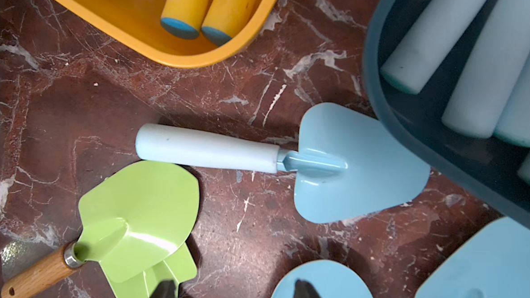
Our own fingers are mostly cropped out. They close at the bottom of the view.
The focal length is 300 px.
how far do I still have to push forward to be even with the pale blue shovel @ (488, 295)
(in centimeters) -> About 6.6 centimeters along the axis.
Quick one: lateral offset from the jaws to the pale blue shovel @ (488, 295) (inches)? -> 6.5 inches right, roughly.
